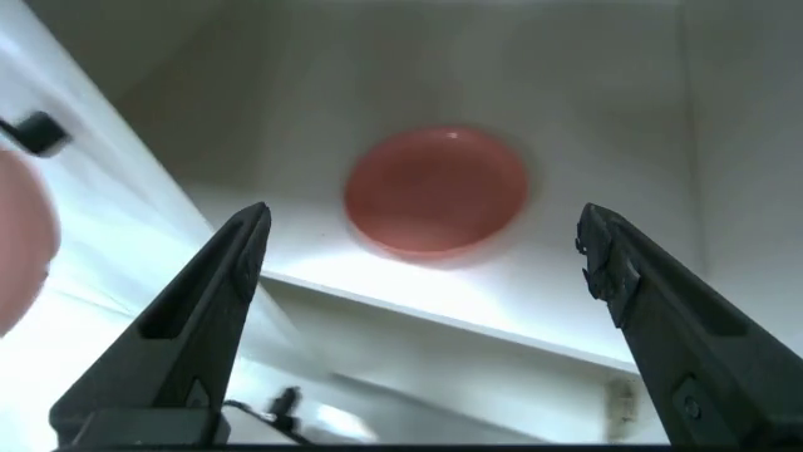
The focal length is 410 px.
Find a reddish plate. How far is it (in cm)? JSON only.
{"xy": [436, 187], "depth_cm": 38.3}
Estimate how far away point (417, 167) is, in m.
0.400
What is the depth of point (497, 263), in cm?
34.2
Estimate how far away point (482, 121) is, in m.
0.436
